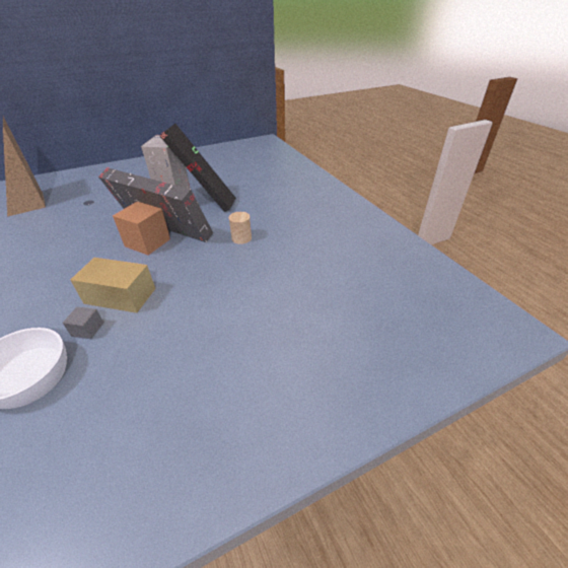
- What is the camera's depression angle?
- roughly 41°
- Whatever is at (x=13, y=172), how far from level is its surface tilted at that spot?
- roughly 90°
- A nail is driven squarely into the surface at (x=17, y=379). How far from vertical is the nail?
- roughly 0°
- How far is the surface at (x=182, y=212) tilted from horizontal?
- roughly 71°
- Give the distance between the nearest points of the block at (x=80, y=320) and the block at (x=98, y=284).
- roughly 0.025m
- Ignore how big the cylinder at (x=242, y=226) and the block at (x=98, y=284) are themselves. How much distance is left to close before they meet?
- roughly 0.148m
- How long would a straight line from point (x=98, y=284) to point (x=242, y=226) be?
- roughly 0.219m
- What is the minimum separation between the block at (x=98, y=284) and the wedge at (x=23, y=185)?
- roughly 0.298m
